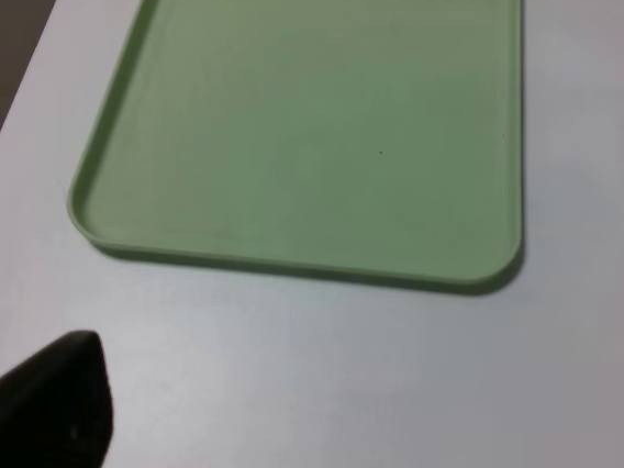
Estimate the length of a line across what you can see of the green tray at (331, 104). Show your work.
Physical size ≈ 27.0 cm
Opposite edges: (99, 117), (522, 117)
Size in the image = 522 - 99 = 423 px
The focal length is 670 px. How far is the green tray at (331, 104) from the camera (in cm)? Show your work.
Depth = focal length · physical size / size in the image = 670 · 27.0 / 423 = 42.8 cm
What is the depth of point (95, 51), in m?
0.465
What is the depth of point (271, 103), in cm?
43.9
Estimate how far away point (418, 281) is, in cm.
37.5
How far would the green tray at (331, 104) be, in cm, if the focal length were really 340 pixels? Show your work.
Depth = focal length · physical size / size in the image = 340 · 27.0 / 423 = 21.7 cm
